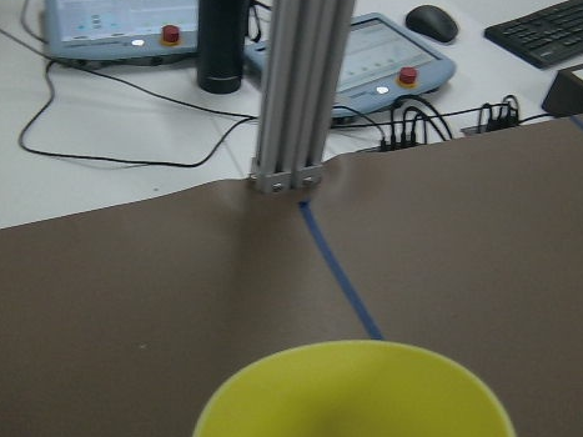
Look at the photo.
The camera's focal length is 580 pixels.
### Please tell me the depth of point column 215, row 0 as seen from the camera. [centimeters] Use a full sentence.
Point column 215, row 0 appears at a camera distance of 72.8 cm.

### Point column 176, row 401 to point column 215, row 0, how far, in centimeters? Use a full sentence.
Point column 176, row 401 and point column 215, row 0 sit about 51.7 cm from each other.

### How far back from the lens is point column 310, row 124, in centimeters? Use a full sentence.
In camera coordinates, point column 310, row 124 has a depth of 51.4 cm.

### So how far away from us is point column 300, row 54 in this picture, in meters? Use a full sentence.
In camera coordinates, point column 300, row 54 has a depth of 0.467 m.

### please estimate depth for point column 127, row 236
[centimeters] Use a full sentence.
Point column 127, row 236 is at a depth of 49.8 cm.

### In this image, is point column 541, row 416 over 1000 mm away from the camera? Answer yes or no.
no

